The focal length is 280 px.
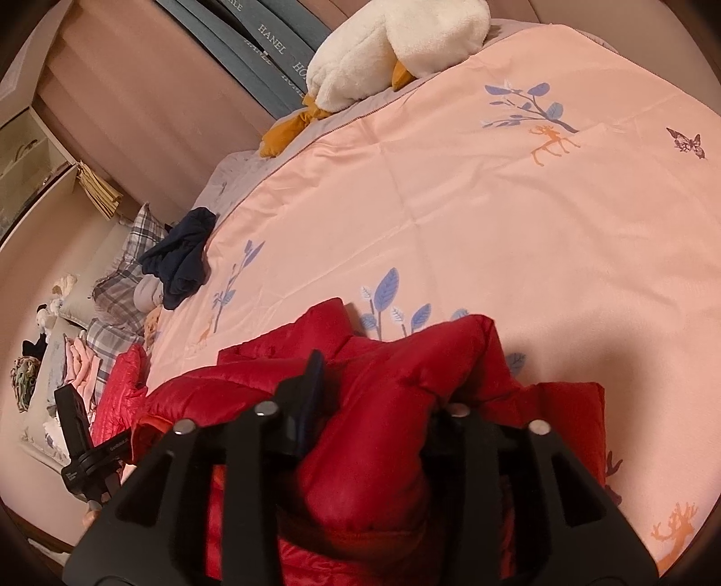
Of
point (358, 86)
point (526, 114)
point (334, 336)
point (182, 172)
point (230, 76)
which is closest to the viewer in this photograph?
point (334, 336)

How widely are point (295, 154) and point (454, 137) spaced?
32.0cm

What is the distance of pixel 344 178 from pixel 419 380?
0.427 m

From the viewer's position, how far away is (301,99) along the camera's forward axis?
1.019m

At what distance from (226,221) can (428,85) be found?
1.782ft

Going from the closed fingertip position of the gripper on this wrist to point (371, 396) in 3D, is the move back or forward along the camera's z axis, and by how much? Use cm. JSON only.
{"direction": "back", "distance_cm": 4.3}

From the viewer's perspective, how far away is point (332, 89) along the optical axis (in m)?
0.514

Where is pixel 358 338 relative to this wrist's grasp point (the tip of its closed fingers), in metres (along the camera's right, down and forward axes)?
(-0.003, 0.002, 0.073)

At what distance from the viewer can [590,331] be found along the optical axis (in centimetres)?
12.1

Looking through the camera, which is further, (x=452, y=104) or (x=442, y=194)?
(x=452, y=104)

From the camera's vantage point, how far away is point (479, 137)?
11.42 inches

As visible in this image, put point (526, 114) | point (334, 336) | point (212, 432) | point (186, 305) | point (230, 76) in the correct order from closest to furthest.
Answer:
point (212, 432)
point (334, 336)
point (526, 114)
point (186, 305)
point (230, 76)

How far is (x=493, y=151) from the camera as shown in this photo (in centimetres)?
25.8

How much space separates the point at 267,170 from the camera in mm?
631

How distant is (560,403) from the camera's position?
8.8 cm

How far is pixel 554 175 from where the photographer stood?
0.629 feet

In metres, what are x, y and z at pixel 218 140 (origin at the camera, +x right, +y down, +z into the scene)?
(-0.717, -0.728, 1.119)

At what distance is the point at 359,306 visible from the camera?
10.16 inches

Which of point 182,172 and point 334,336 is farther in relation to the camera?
point 182,172

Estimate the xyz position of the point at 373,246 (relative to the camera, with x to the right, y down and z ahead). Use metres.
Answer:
(0.013, -0.042, 0.297)

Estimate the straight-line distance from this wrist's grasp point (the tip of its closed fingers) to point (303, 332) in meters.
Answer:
0.108

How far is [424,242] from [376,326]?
0.090 m

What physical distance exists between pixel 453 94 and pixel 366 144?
183 millimetres

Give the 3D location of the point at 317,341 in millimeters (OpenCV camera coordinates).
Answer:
(-34, 43, 212)

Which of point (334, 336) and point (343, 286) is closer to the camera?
point (334, 336)

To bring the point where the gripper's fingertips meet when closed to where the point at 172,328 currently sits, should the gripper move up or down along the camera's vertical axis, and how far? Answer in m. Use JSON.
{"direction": "down", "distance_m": 0.082}

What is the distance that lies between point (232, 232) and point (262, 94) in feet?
2.633
